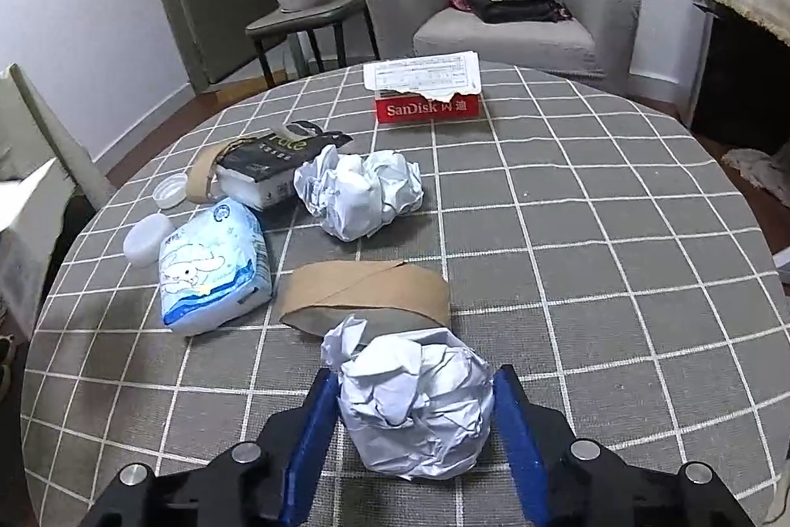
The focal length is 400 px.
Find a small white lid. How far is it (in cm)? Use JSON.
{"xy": [170, 190], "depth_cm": 24.9}
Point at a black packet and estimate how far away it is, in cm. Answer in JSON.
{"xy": [274, 158], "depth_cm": 20.6}
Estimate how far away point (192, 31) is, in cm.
178.7
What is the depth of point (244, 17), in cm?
210.9
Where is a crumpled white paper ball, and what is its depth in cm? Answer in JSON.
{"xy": [413, 418], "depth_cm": 9.7}
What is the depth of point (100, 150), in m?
1.510
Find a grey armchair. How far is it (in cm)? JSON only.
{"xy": [511, 44], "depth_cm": 86.0}
